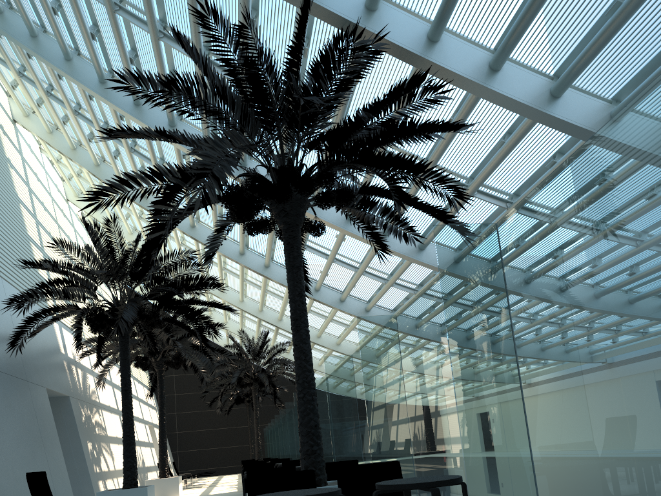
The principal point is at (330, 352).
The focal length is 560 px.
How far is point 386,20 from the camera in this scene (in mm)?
7800

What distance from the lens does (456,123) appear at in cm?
652

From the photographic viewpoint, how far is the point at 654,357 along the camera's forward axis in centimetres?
277

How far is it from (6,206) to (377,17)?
11.9 meters

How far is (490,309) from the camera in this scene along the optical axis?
4155mm

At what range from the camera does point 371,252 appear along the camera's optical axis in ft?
49.5

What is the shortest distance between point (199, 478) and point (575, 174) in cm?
3292

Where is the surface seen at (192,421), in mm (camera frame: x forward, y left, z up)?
(36403, 8956, -4437)

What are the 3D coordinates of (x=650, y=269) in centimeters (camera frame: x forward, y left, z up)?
(276, -157, 41)

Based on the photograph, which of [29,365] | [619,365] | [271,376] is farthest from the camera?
[271,376]

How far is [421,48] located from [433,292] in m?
4.17

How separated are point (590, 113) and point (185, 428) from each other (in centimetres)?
3216

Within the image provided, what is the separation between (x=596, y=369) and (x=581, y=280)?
0.53 meters

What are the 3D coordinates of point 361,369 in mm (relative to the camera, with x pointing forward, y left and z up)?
(9194, -501, -266)

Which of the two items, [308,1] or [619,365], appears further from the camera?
[308,1]

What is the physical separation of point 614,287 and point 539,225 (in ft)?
2.79

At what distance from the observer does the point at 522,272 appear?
396cm

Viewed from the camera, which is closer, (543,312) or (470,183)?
(543,312)

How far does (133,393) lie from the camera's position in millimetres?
27682

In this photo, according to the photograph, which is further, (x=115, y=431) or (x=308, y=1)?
(x=115, y=431)

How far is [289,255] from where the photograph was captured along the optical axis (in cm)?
754

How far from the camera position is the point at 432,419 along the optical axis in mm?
5978

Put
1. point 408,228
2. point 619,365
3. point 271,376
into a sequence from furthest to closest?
point 271,376, point 408,228, point 619,365
